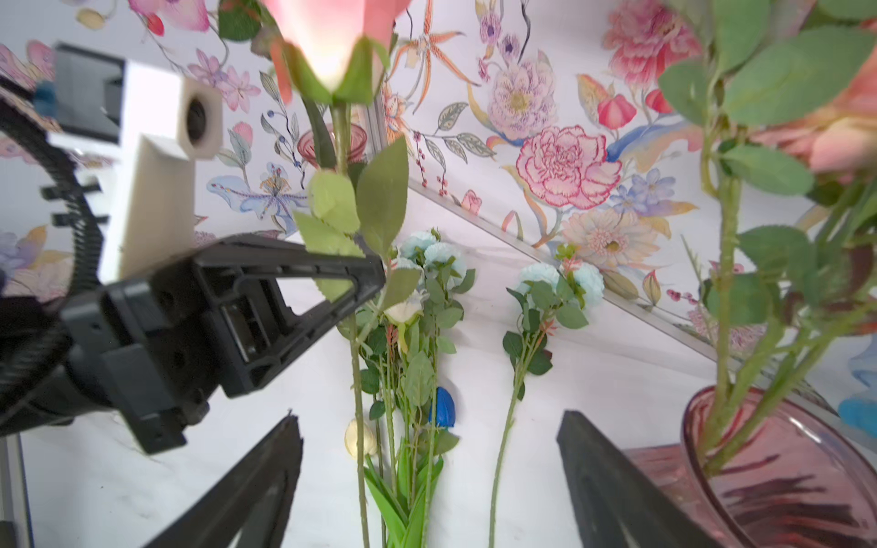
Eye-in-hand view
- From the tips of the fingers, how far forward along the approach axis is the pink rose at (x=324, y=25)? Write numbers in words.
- sixty-nine millimetres
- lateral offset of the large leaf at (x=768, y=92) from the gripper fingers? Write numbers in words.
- one hundred thirty-nine millimetres to the right
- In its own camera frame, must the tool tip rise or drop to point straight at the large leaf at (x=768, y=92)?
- up
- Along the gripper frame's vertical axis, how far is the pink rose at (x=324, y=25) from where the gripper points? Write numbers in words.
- one hundred nine millimetres up
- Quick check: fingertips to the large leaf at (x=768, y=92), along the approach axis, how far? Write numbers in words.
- eighty millimetres
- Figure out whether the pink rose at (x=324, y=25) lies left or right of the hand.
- left
